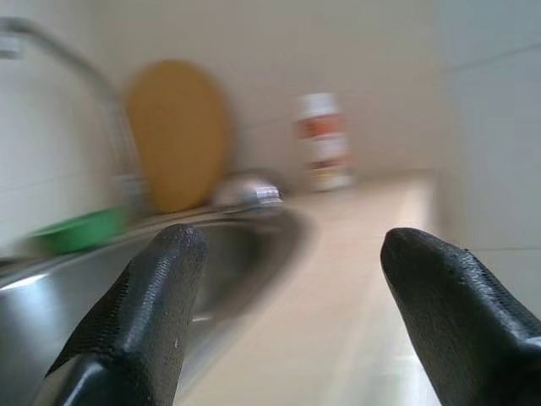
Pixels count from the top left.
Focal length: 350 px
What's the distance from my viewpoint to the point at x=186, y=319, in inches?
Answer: about 3.4 inches
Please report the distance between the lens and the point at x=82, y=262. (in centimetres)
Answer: about 51.2 centimetres
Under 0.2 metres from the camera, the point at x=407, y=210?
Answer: no
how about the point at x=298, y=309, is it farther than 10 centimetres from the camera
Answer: yes
